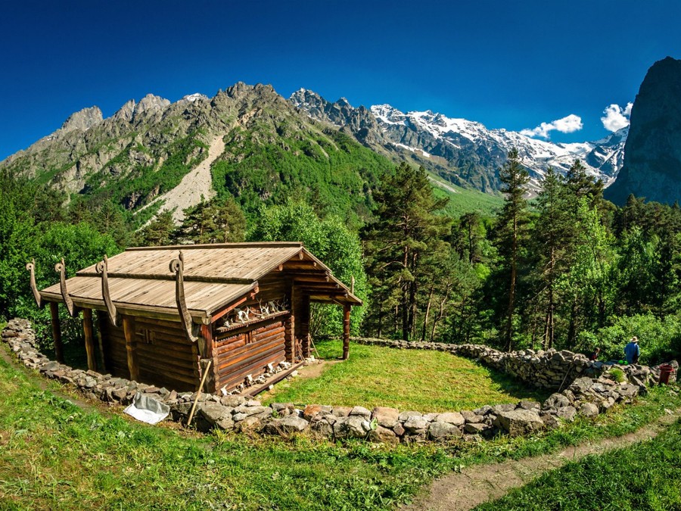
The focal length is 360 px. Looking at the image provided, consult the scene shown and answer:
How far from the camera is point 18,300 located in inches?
837

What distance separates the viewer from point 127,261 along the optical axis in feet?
58.5

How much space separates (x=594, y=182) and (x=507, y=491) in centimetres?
3795

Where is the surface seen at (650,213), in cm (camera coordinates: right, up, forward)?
(5450, 731, 6124)

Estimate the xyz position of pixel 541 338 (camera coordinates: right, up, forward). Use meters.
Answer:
(19.58, -8.00, 34.34)

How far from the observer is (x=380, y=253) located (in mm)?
28167

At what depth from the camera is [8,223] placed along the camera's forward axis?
21246mm

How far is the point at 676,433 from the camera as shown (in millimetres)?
7157

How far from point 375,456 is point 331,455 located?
847 millimetres

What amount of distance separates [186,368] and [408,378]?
842 centimetres

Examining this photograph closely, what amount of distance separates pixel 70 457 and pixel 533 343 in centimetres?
3368

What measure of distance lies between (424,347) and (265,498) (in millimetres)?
16563

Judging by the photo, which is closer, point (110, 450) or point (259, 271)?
point (110, 450)

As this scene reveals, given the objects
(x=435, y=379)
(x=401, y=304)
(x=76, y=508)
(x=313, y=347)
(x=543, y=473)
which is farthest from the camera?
(x=401, y=304)

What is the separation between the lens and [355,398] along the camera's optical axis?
12.1 meters

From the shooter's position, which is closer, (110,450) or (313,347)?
(110,450)

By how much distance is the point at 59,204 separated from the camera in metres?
68.2

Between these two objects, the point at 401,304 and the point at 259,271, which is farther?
the point at 401,304

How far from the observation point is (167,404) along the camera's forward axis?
9.11 meters

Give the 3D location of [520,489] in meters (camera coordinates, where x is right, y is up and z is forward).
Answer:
(2.82, -3.64, 5.53)

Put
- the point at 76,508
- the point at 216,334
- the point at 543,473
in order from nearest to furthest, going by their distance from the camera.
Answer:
the point at 76,508, the point at 543,473, the point at 216,334

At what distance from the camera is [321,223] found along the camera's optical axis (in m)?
25.8

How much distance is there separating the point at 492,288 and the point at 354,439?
27.4m
